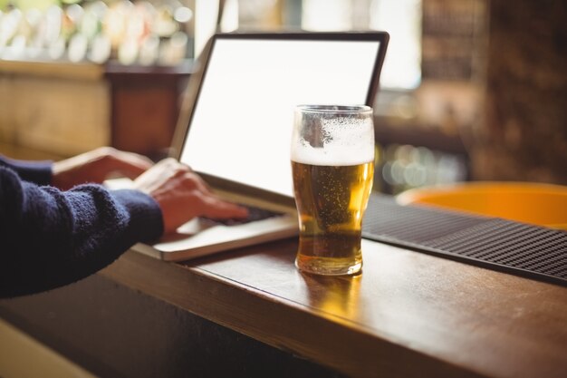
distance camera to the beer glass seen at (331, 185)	90 centimetres
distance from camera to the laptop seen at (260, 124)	113 centimetres
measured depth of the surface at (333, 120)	91 centimetres
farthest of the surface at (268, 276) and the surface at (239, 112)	The surface at (239, 112)
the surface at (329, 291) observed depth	88 centimetres
